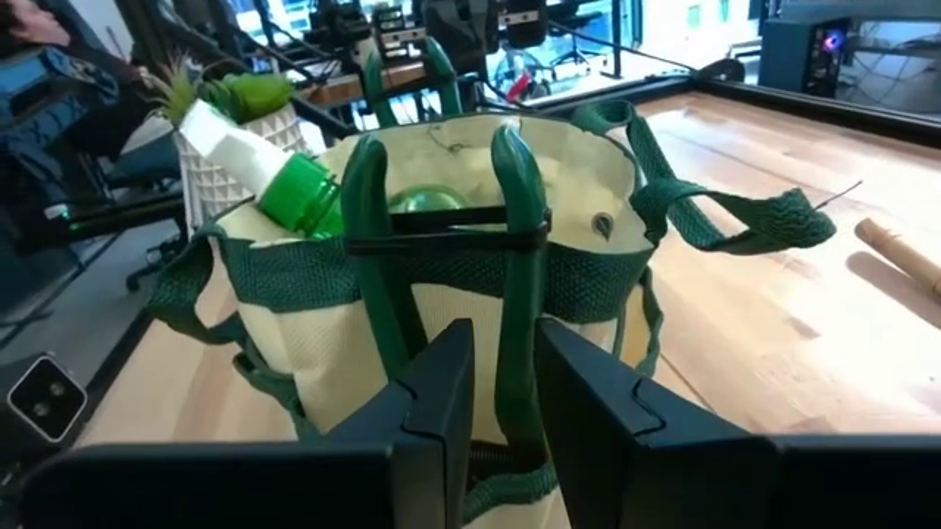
**If a curtain were drawn across the photo starting from the left edge, would the wooden handle at x=884, y=240 be hidden before the centre is?**
no

**Suppose you stand behind the camera facing the same way. Which shoulder, right or left, is the bag at x=309, y=360 farther from?**
right

